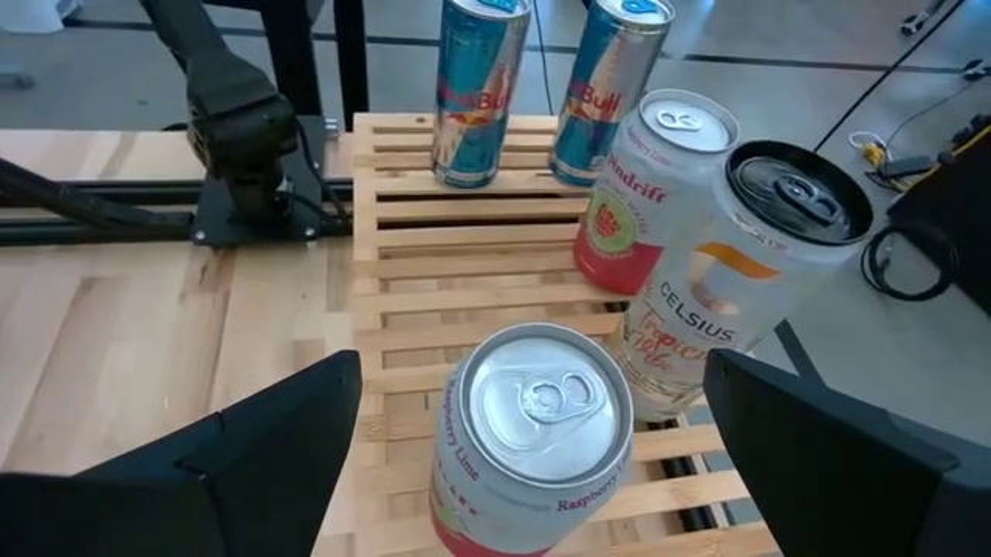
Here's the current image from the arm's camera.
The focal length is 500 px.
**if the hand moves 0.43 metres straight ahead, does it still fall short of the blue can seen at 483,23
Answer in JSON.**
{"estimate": false}

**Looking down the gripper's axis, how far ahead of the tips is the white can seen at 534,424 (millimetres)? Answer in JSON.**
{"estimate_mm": 30}

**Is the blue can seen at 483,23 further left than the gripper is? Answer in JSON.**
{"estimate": true}

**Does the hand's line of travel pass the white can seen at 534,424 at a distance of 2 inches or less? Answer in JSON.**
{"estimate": true}

